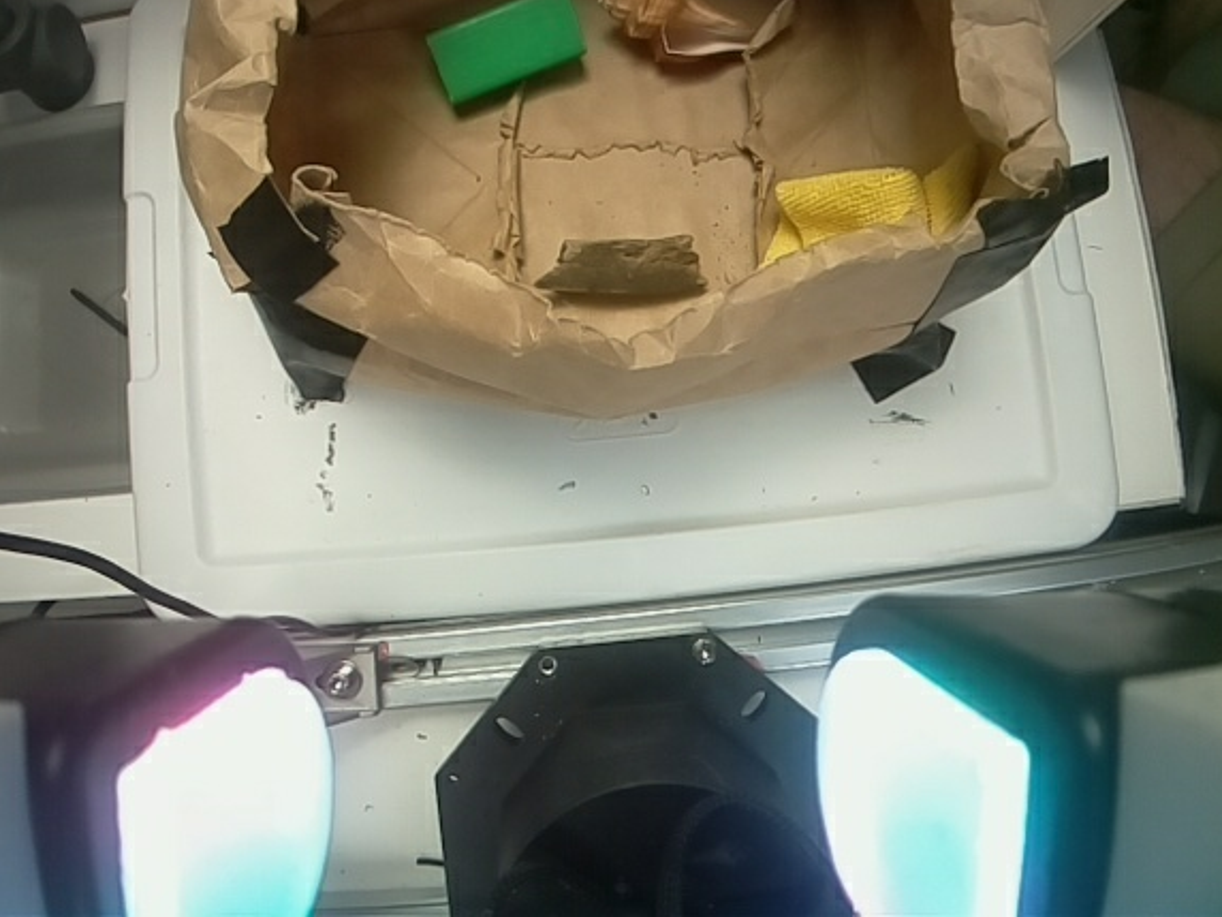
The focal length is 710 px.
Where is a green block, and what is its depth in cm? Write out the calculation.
Location: (528, 35)
Endpoints: (438, 71), (577, 17)
Size in the image = √((577 - 438)² + (71 - 17)²) = 149 px
Actual size ≈ 6.2 cm
Depth = focal length · actual size / size in the image = 710 · 6.2 / 149 = 29.5 cm
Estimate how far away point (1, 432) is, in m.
0.309
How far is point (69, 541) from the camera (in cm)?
30.2
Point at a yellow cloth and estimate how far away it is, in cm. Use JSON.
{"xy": [827, 206], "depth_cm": 26.0}
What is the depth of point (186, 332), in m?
0.303
